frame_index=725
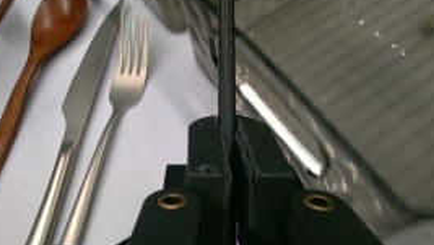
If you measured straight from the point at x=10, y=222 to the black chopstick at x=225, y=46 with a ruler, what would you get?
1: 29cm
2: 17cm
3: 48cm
2: 17cm
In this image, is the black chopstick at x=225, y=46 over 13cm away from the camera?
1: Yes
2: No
2: No
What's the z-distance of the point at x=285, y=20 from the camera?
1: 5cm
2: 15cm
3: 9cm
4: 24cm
4: 24cm
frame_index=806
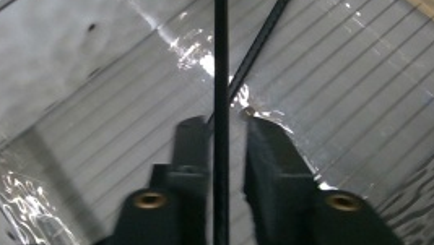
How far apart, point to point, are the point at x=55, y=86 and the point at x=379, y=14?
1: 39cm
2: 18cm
2: 18cm
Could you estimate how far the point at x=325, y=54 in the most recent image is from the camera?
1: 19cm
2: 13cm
1: 19cm
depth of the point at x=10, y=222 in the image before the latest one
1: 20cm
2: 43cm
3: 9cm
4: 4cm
1: 20cm
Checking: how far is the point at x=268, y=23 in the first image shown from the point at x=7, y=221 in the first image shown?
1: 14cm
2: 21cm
2: 21cm
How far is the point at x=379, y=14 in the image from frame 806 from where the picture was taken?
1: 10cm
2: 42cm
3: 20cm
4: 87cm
3: 20cm
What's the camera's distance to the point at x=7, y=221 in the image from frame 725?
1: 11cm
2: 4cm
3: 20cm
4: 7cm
3: 20cm
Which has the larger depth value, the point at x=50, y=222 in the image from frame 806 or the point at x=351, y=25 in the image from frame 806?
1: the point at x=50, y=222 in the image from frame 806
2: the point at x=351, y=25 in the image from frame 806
2: the point at x=351, y=25 in the image from frame 806
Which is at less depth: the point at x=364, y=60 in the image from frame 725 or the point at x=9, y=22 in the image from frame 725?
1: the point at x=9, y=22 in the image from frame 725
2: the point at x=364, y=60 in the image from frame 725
2: the point at x=364, y=60 in the image from frame 725
